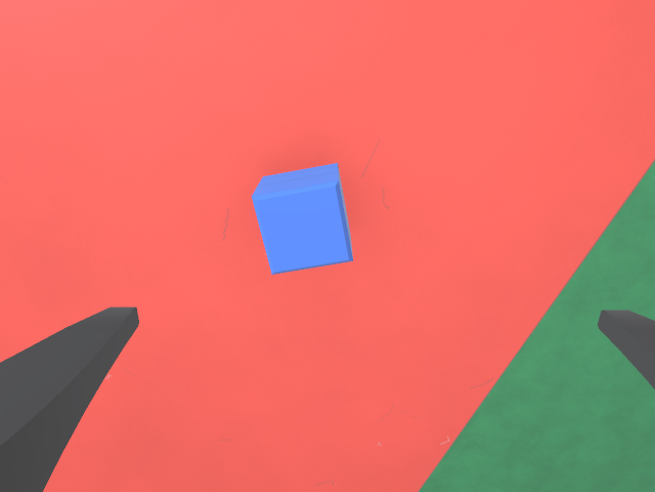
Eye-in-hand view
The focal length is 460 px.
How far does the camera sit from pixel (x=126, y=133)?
Approximately 6.2 inches
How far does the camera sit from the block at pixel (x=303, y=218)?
Approximately 5.5 inches
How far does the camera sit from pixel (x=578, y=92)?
Approximately 6.0 inches
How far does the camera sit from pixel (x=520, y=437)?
Approximately 39.9 inches
